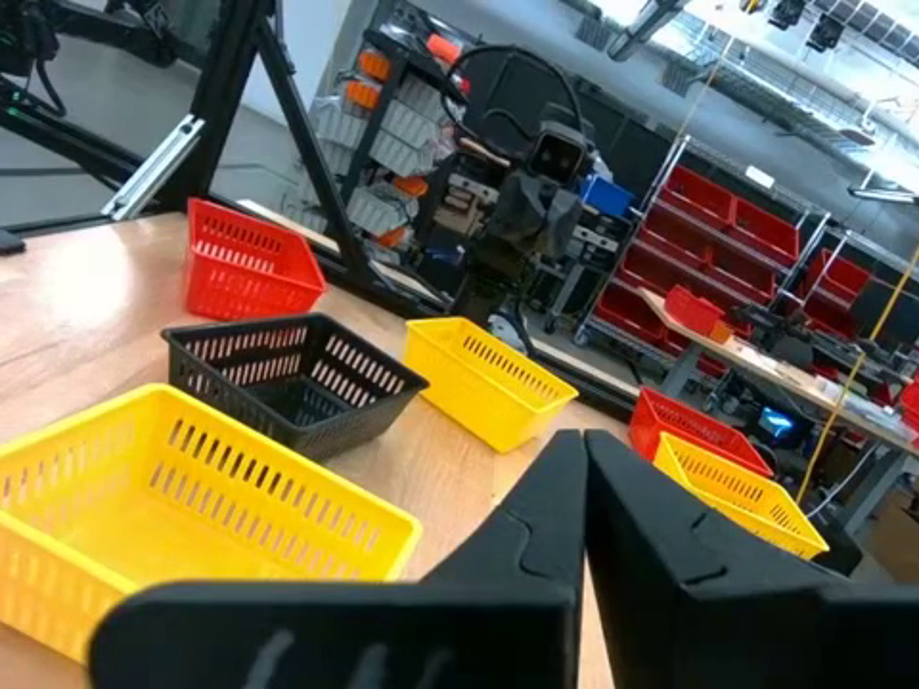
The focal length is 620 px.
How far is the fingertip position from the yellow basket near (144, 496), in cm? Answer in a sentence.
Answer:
The gap from the gripper tips to the yellow basket near (144, 496) is around 27.9 cm.
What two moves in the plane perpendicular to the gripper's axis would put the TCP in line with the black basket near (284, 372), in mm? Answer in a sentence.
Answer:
To center the black basket near (284, 372) on the tool axis, the gripper moves 190 mm left and 126 mm down.
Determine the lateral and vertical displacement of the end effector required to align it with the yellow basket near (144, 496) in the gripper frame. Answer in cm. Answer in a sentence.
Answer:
In the end effector's frame, pointing the fingers straight at the yellow basket near (144, 496) calls for a shift of 19.5 cm left and 11.8 cm down.
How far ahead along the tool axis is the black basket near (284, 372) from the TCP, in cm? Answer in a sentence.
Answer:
Only counting the approach direction, the black basket near (284, 372) is forward of the fingertip plane by 33.4 cm.
